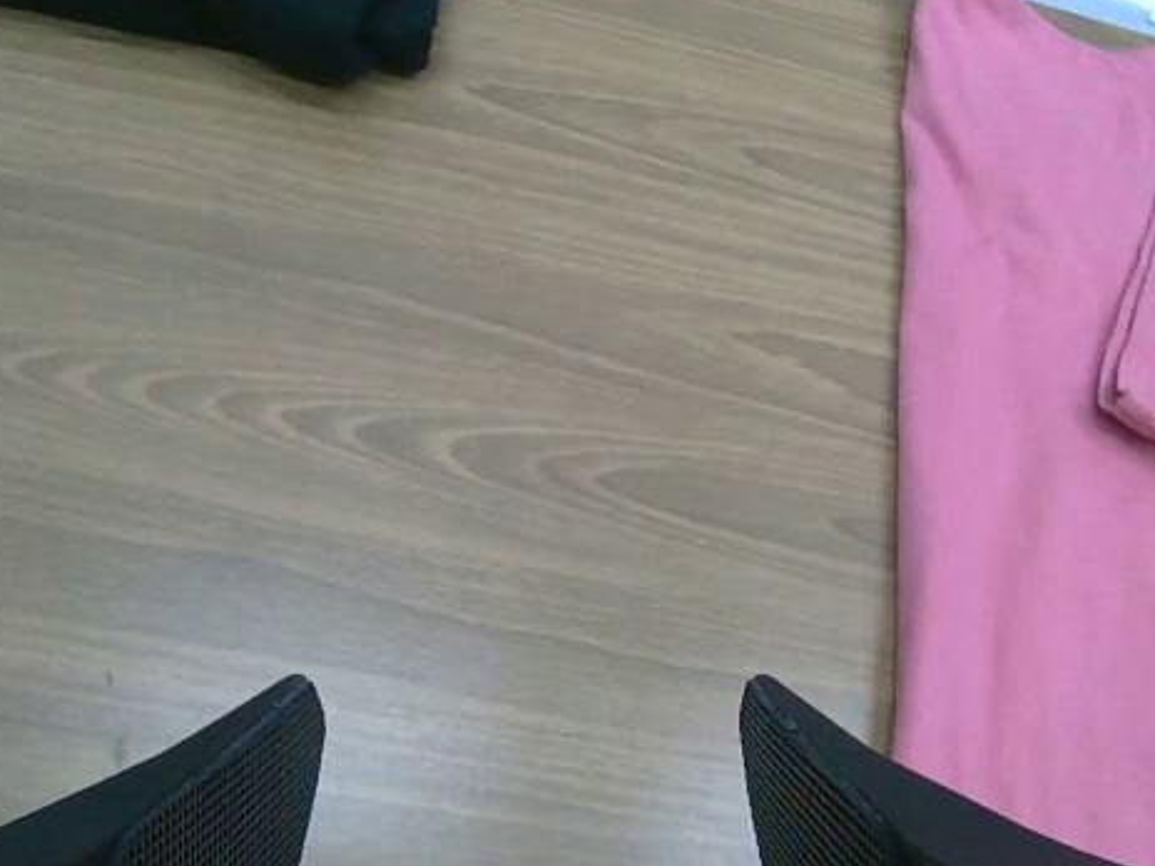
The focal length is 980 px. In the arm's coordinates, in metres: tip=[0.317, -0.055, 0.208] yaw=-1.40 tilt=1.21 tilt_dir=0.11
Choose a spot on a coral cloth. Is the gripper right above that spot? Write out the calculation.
Coral cloth: at (1126, 386)
Spot straight below the gripper: (452, 816)
Offset right in the picture ≈ 0.280 m
Offset up in the picture ≈ 0.181 m
Picture right, in the arm's axes = (cos(yaw), sin(yaw)) = (cos(-1.40), sin(-1.40)) = (0.170, -0.985)
Picture up, in the arm's axes = (-sin(yaw), cos(yaw)) = (0.985, 0.170)
Move = offset right × picture right + offset up × picture up = 0.280 × (0.170, -0.985) + 0.181 × (0.985, 0.170) = (0.226, -0.245) m
New position = tip + move = (0.317, -0.055) + (0.226, -0.245) = (0.543, -0.300) m
Length of the move = √(0.226² + (-0.245)²) = 0.333 m
Lined up (within 0.02 m)? 0.333 ≥ 0.02, so no
